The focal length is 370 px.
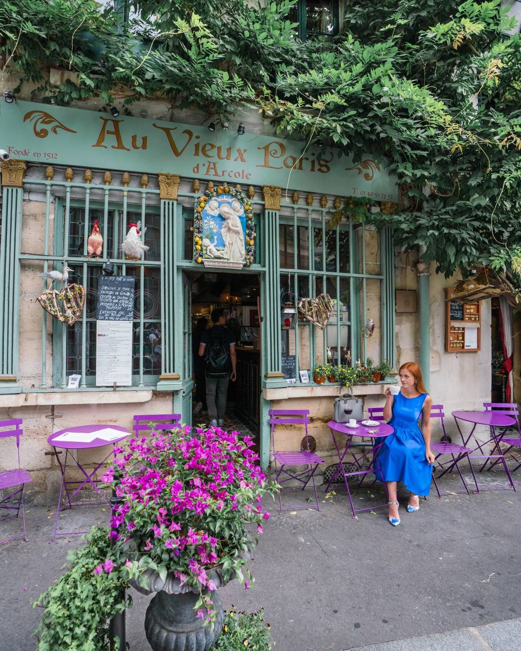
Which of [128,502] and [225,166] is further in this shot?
[225,166]

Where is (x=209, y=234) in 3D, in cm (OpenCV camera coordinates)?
(-67, -118, 474)

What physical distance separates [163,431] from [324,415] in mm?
2197

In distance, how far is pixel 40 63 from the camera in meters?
4.32

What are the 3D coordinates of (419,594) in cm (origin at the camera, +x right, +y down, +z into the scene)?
(126, 213, 289)

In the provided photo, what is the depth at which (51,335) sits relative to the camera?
438 centimetres

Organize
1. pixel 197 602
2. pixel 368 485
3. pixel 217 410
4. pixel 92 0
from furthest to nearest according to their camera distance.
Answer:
pixel 217 410 > pixel 368 485 > pixel 92 0 > pixel 197 602

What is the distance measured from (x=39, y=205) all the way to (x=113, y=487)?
152 inches

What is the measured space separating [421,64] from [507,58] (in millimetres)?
1036

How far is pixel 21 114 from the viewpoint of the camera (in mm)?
4211

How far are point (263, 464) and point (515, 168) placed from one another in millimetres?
4941

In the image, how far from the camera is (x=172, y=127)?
4.61m

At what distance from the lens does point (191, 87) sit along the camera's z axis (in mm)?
4301

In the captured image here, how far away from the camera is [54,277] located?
415 cm

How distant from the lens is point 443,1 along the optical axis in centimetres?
488

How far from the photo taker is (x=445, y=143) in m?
4.63

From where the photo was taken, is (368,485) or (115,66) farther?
(368,485)

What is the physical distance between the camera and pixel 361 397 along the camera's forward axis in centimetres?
537

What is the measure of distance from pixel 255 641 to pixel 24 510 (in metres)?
3.43

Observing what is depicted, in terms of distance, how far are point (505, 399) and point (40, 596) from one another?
880 cm

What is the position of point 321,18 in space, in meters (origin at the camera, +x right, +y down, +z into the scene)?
(0.94, -4.75, 5.66)

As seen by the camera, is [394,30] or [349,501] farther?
[394,30]

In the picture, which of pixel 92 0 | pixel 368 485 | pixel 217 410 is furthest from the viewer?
pixel 217 410
